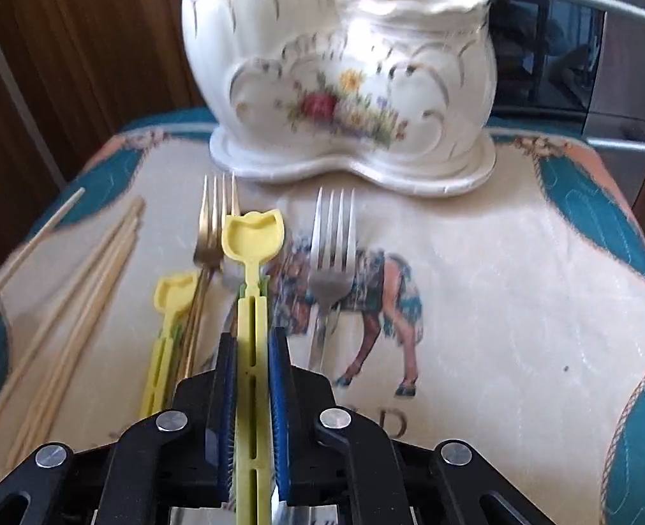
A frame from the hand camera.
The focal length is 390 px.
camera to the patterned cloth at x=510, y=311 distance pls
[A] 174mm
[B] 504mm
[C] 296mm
A

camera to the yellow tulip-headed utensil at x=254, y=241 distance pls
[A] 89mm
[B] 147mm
B

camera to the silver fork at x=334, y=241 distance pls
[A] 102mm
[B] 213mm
B

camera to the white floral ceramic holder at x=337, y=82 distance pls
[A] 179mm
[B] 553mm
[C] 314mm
A

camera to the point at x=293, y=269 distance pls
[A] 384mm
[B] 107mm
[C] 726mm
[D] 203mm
D

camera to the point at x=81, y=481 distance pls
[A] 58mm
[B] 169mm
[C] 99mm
A

